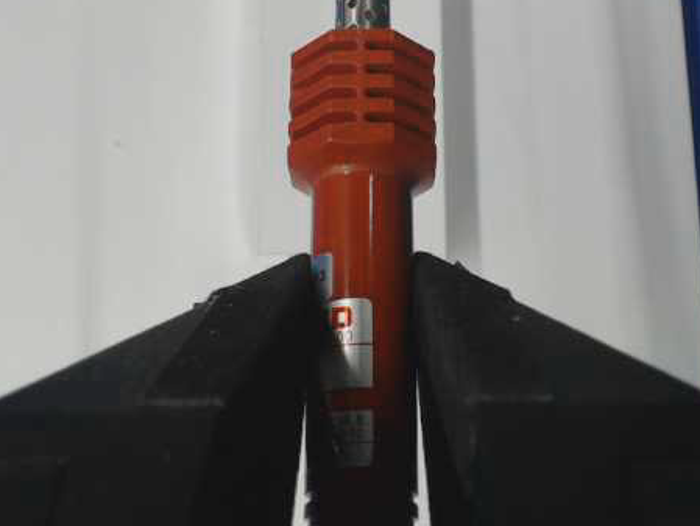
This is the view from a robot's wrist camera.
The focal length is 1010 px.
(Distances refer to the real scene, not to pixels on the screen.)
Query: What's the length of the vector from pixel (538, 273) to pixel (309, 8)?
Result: 4.4 inches
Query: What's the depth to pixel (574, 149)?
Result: 12.9 inches
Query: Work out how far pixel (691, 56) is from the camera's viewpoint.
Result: 13.3 inches
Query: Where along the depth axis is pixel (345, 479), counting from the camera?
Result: 5.6 inches
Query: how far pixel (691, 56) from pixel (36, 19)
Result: 8.6 inches
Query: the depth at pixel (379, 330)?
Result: 5.9 inches
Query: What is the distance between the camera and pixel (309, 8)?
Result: 12.5 inches
